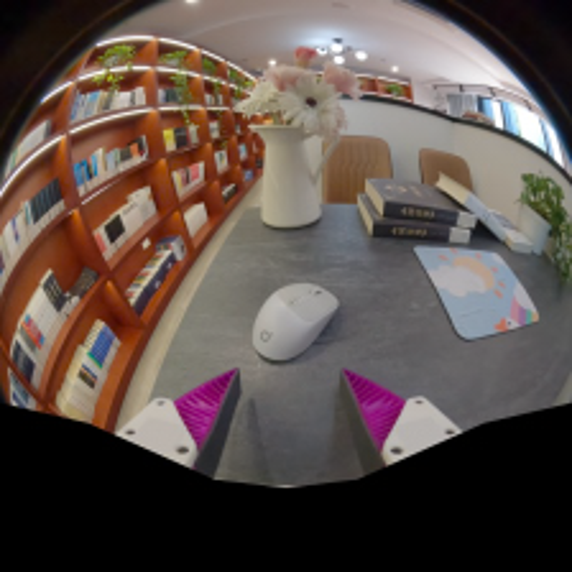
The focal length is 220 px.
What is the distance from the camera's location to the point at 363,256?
0.341 m

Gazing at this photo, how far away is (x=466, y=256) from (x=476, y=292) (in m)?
0.106

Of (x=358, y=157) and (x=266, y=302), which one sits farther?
(x=358, y=157)

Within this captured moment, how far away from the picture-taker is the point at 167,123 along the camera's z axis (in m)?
1.368

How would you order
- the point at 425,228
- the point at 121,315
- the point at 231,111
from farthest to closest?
1. the point at 231,111
2. the point at 121,315
3. the point at 425,228

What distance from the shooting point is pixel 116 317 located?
1136 mm

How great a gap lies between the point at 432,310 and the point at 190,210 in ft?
7.291

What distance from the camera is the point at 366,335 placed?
0.230m

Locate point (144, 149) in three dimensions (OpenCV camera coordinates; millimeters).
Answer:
(-1028, -981, 1120)

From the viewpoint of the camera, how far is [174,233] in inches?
65.34

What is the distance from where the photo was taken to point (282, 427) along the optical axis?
0.166 meters

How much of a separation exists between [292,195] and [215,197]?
84.64 inches

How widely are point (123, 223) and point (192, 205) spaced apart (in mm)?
1138

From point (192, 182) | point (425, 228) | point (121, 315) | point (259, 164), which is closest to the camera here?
point (425, 228)

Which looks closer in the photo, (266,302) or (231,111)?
(266,302)

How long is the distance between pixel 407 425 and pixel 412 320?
7.56 inches

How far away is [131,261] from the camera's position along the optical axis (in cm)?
132.6

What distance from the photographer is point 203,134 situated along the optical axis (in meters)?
1.757

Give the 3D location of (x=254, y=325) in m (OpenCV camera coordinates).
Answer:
(-0.035, 0.043, 0.236)

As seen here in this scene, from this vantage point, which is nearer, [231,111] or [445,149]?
[445,149]

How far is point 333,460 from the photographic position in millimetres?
136

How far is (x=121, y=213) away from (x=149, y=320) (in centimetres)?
71.7

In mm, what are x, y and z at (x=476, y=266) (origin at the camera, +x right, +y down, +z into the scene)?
(345, -34, 292)
